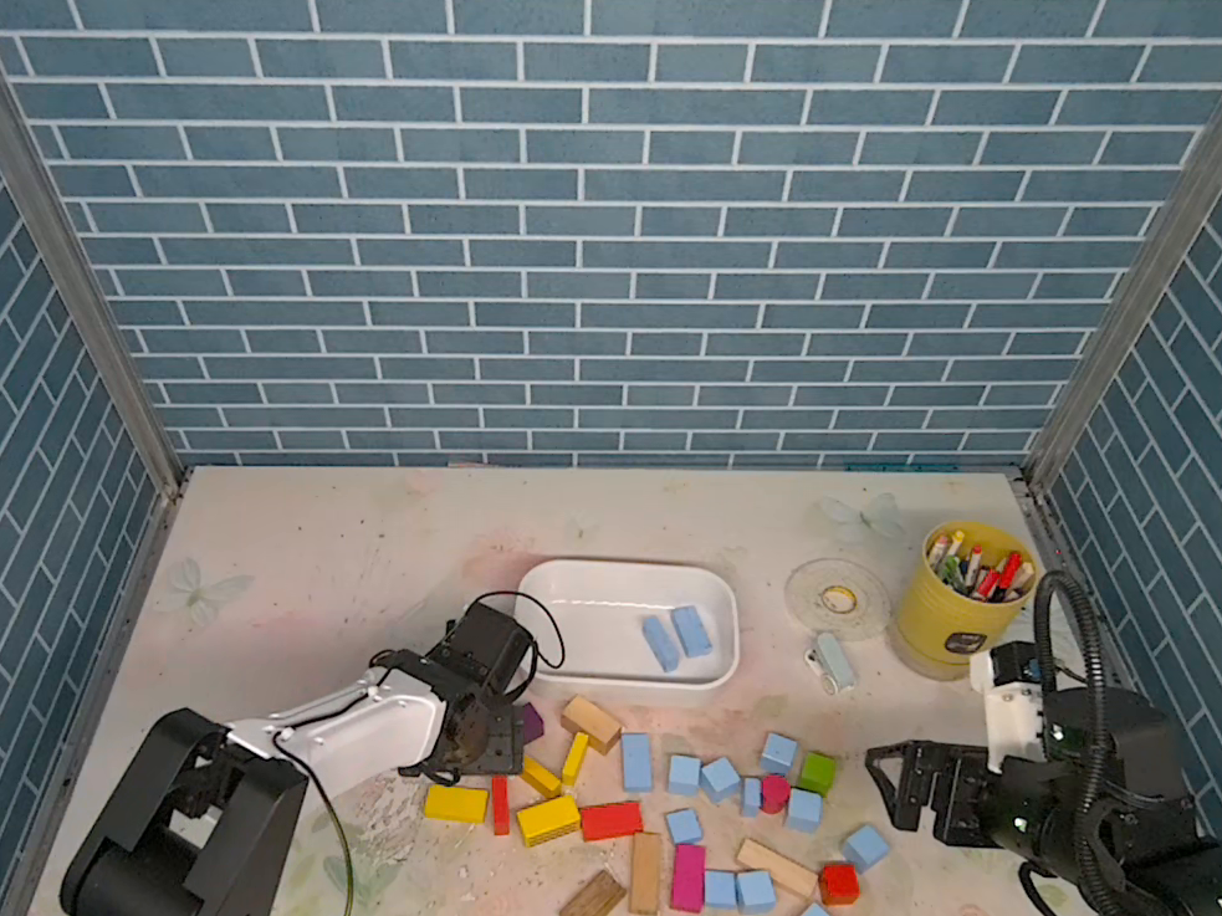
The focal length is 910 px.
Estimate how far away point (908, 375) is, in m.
1.15
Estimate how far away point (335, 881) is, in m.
0.88
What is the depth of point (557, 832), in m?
0.91
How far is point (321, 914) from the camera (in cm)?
87.3
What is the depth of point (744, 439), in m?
1.23
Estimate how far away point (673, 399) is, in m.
1.18
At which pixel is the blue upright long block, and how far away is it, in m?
(635, 747), 0.966 m
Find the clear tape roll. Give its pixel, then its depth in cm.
(838, 598), 111.0 cm
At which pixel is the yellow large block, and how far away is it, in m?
(542, 822), 0.896 m
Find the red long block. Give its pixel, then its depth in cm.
(599, 822), 91.6 cm
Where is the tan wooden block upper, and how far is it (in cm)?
(583, 716), 97.5 cm
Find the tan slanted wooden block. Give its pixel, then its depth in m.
(790, 873), 0.884 m
